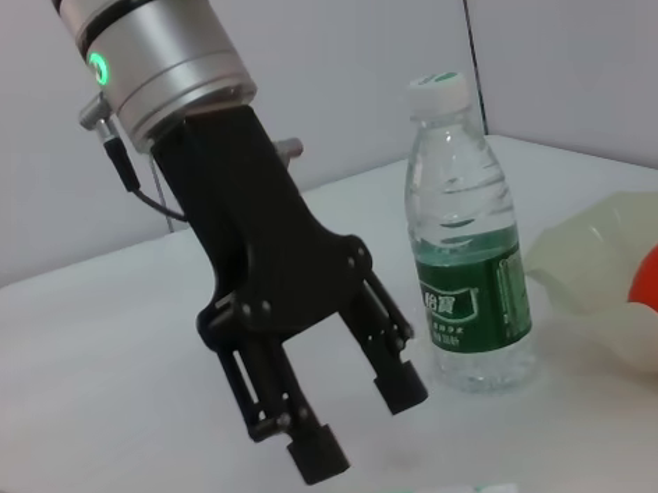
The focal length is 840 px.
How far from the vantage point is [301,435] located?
13.34 inches

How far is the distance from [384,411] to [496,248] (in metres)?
0.114

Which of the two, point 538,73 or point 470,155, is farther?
point 538,73

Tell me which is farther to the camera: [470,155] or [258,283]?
[470,155]

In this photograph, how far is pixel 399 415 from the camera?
471 mm

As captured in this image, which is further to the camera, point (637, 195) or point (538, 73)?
point (538, 73)

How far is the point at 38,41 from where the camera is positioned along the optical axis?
0.851m

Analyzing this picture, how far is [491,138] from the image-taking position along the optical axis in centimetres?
104.2

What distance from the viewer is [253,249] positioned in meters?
0.336

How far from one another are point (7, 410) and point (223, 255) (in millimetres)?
327

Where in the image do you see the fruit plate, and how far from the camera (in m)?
(594, 252), 0.534 m

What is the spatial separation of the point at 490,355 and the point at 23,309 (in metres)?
0.503

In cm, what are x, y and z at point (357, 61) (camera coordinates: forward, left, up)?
(98.2, -3.3, 21.7)

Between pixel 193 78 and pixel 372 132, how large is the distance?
68.5 cm

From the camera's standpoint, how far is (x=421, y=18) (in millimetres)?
996

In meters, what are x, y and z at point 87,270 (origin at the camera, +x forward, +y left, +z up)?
(0.876, 0.247, -0.025)

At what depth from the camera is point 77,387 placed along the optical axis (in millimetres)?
604

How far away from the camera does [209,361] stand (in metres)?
0.596
